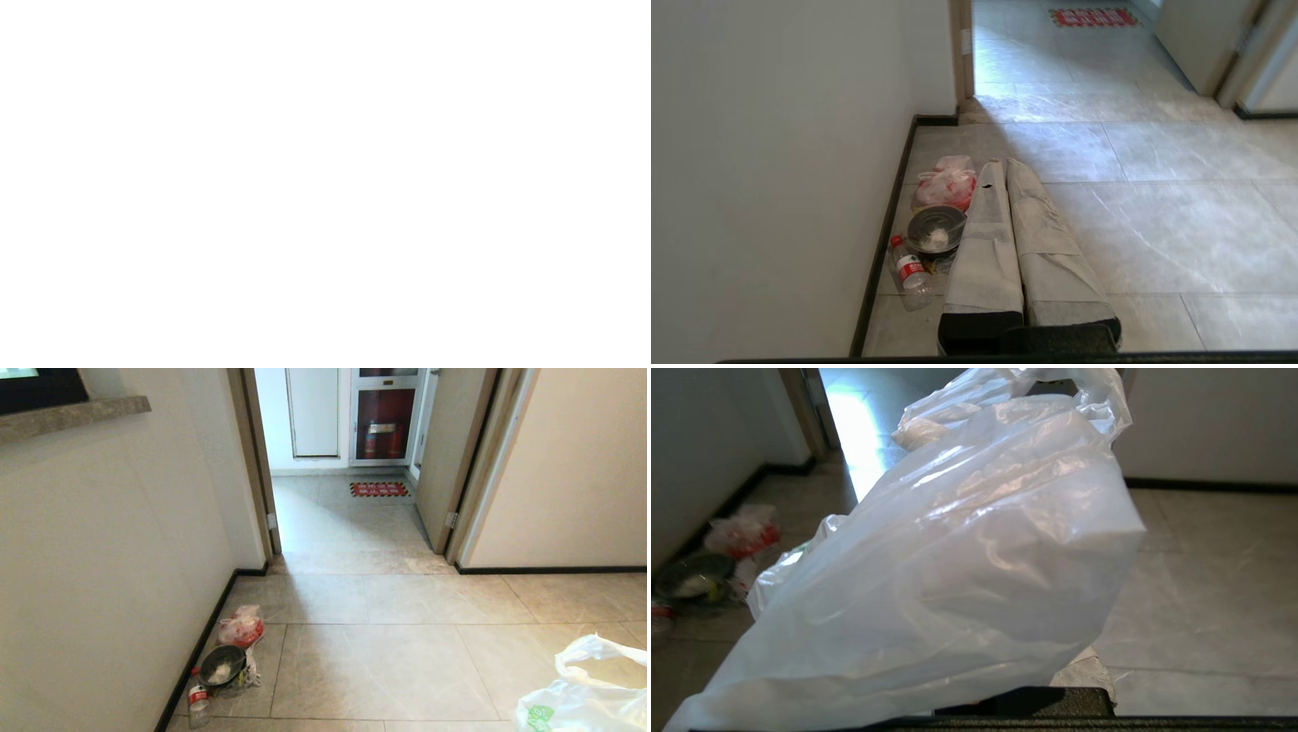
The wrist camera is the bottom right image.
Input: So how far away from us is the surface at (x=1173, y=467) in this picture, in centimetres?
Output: Around 125.0cm.
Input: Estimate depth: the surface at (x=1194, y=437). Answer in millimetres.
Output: Roughly 1164mm from the viewpoint.
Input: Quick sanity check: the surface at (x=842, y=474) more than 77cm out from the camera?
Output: yes
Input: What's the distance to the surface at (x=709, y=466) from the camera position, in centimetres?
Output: I'd say 109.4cm.
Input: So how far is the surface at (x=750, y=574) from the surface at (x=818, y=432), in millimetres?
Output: Approximately 716mm.
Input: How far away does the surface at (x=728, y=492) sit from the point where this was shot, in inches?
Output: I'd estimate 46.3in.
